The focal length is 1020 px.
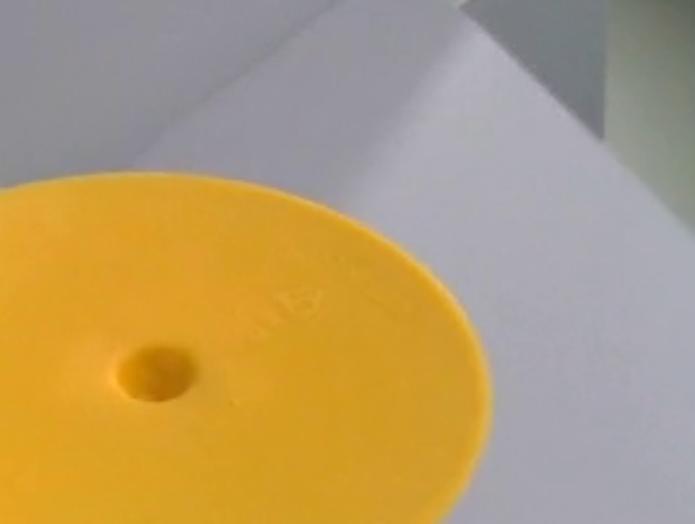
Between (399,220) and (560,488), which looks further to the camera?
(399,220)

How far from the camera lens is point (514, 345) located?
85.5 cm

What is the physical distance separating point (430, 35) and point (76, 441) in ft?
2.94

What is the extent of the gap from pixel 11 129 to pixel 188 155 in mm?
175

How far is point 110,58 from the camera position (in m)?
0.86

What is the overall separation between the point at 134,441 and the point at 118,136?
2.865ft

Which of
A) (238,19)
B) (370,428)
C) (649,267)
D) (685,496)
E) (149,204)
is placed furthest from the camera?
(238,19)

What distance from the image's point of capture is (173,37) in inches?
35.12

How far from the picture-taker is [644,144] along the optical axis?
231.5 centimetres

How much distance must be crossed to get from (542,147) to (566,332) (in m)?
0.17

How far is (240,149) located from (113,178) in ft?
2.69

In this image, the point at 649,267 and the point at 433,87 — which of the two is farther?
the point at 433,87

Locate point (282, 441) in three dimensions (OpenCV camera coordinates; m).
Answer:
(-0.007, 0.018, 0.103)

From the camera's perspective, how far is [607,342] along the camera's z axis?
850 mm

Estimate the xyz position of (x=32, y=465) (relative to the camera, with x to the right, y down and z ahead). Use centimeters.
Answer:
(-3.1, 2.0, 9.7)

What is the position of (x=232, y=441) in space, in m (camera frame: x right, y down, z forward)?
(-0.012, 0.018, 0.102)

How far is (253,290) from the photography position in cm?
12.0

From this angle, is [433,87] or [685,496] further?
[433,87]

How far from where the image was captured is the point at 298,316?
117mm

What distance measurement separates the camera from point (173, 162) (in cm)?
95.2

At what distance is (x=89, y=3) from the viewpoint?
2.629 feet

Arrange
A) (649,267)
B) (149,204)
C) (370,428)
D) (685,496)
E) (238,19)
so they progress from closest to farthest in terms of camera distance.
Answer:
(370,428) → (149,204) → (685,496) → (649,267) → (238,19)

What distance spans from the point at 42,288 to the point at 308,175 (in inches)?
31.99
